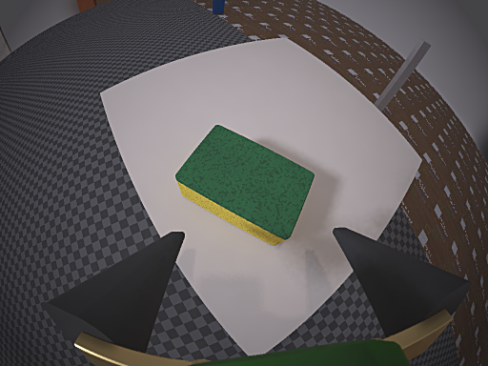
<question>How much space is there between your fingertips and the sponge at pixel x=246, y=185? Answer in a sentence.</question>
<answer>The gap from the gripper tips to the sponge at pixel x=246, y=185 is around 45 millimeters.</answer>
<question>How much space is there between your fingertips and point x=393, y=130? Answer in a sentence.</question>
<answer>The gap from the gripper tips to point x=393, y=130 is around 308 millimeters.</answer>
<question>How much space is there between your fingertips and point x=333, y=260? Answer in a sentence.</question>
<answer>The gap from the gripper tips to point x=333, y=260 is around 99 millimeters.</answer>
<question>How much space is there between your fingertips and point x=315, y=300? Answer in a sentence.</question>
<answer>The gap from the gripper tips to point x=315, y=300 is around 96 millimeters.</answer>
